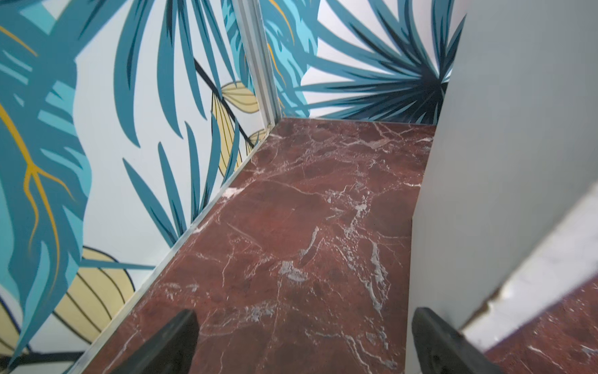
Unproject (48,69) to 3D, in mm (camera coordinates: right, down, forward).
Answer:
(-211, -93, 197)

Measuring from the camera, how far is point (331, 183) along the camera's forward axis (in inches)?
12.15

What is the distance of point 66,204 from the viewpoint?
219 millimetres

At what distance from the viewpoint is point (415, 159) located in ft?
1.037

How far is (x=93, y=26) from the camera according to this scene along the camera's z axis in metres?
0.220

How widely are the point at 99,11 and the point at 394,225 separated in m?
0.357

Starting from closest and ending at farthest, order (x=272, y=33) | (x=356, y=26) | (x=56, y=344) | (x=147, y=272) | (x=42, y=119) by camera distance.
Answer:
1. (x=42, y=119)
2. (x=56, y=344)
3. (x=147, y=272)
4. (x=356, y=26)
5. (x=272, y=33)

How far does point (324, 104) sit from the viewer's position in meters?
0.458

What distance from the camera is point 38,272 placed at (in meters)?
0.208

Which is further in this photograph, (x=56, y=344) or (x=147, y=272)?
(x=147, y=272)

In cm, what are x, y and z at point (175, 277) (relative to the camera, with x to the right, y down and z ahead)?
(-13.1, 9.1, 24.3)

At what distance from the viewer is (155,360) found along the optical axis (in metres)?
0.078

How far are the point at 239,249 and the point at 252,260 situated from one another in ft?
0.072

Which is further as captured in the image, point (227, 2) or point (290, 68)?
point (290, 68)

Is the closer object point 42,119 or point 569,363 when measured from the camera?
point 569,363

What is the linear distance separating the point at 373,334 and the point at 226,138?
0.357 meters

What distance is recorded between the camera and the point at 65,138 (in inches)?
8.34

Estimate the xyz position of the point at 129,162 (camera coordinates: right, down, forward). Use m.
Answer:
(-0.195, -0.027, 0.265)

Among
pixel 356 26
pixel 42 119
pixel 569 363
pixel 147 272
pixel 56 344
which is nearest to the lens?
pixel 569 363

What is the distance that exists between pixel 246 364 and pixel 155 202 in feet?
0.727

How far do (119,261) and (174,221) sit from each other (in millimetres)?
78

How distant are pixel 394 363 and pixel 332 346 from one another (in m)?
0.046

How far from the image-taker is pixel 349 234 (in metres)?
0.248
